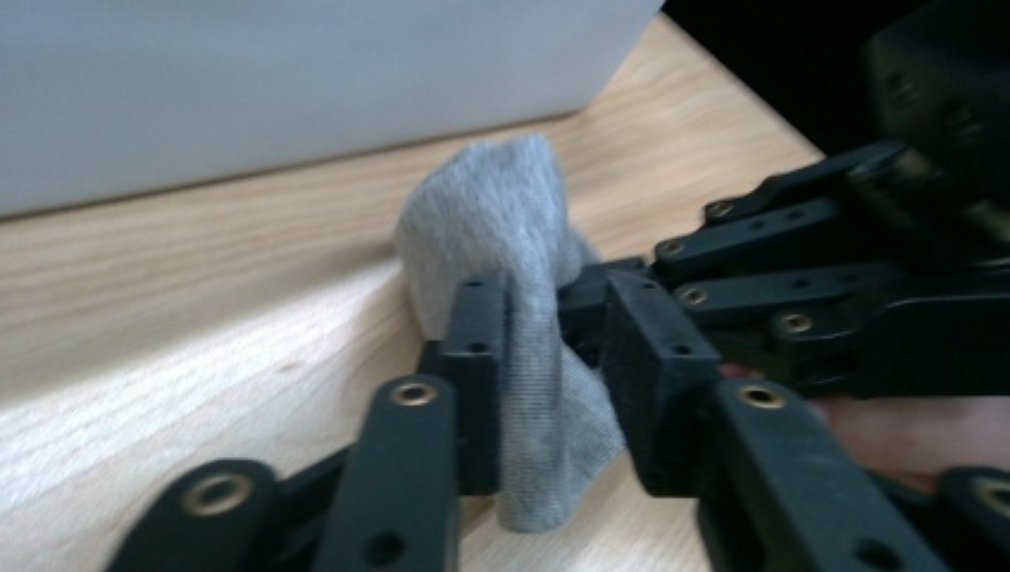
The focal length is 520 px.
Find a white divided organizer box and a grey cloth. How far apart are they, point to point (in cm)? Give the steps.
White divided organizer box: at (165, 94), depth ≈ 11.1 cm
Grey cloth: at (484, 210), depth ≈ 9.4 cm
Difference in the image plane ≈ 7.5 cm
Depth difference = 11.1 - 9.4 = 1.7 cm
Straight-line distance = √(difference in the image plane² + depth difference²) = √(7.5² + 1.7²) = 7.7 cm
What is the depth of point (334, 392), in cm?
12.4
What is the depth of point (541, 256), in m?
0.10
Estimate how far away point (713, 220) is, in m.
0.15
